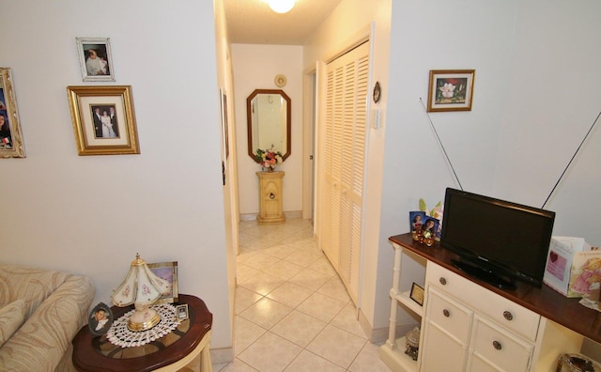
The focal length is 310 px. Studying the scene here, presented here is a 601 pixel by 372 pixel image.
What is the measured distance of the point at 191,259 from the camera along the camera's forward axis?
1.82 metres

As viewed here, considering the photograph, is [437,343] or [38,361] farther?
[437,343]

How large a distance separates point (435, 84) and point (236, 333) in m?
2.18

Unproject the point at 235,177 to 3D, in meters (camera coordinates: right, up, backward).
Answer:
(-0.77, 0.10, -3.61)

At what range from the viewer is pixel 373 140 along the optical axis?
6.66 feet

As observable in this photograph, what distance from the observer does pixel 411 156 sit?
1909 mm

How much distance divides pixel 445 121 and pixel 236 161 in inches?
115

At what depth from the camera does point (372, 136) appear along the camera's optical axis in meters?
2.05

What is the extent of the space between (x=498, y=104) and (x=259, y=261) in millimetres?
2608

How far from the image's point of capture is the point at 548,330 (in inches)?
48.4

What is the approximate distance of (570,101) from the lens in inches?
64.2

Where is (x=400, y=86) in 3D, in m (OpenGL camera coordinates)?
(0.59, 0.58, -1.81)

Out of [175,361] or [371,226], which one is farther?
[371,226]

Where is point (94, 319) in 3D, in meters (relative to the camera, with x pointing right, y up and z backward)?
(-0.94, -0.61, -1.41)

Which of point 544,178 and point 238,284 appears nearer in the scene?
point 544,178

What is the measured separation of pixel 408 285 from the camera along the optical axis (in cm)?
209

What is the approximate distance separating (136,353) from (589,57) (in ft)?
8.33

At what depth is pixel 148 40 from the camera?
156cm

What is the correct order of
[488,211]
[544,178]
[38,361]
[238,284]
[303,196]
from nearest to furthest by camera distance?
1. [38,361]
2. [488,211]
3. [544,178]
4. [238,284]
5. [303,196]

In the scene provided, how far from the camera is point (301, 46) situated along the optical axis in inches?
171

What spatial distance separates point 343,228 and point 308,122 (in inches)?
80.9

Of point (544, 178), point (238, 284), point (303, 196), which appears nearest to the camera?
point (544, 178)

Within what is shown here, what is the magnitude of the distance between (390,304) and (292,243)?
1867mm
